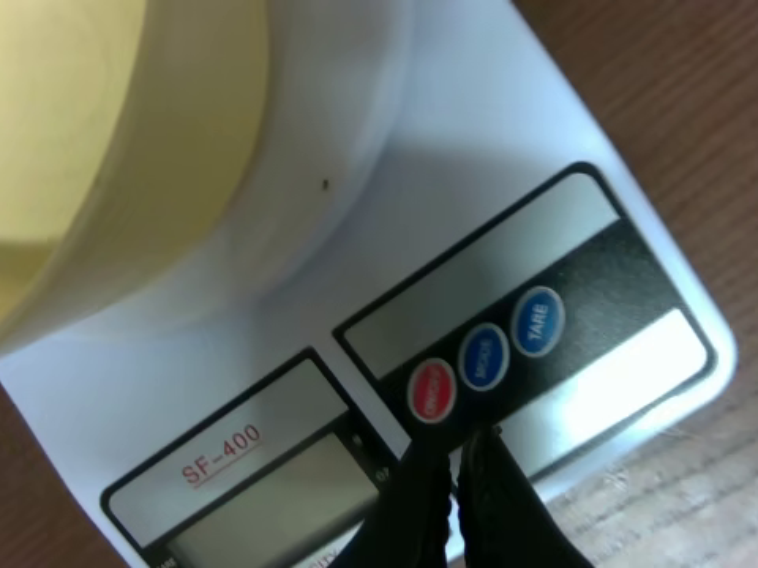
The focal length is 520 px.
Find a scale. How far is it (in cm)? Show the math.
Location: (499, 302)
Endpoints: (85, 511), (623, 165)
Apparent size = sqrt((623 - 85)^2 + (511 - 165)^2) = 640 px
True size: about 14.8 cm
Distance from the camera = focal length * true size / apparent size = 520 * 14.8 / 640 = 12.0 cm
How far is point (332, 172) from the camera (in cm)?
10.2
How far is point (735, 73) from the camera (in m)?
0.123
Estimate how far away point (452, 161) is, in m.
0.108
